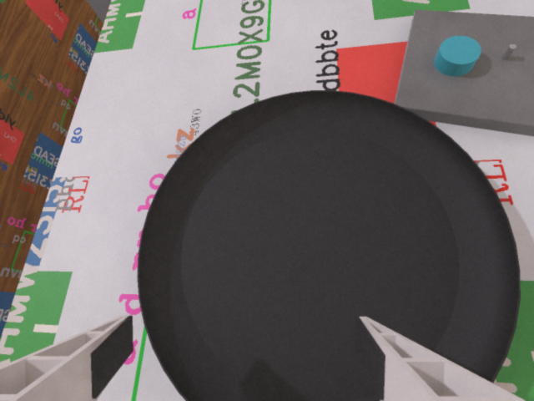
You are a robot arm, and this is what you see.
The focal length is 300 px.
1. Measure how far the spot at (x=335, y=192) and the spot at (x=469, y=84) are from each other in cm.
12.9
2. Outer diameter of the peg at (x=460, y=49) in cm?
2.7
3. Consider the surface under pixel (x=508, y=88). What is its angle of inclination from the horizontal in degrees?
0
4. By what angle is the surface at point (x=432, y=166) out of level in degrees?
26
